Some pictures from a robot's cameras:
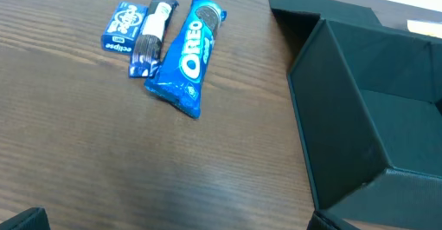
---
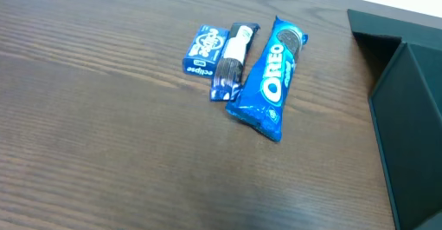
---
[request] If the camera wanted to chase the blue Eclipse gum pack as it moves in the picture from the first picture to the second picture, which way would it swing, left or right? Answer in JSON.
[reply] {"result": "right"}
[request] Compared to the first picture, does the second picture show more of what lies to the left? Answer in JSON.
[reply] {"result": "yes"}
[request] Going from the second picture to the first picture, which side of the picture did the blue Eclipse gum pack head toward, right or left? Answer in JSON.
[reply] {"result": "left"}
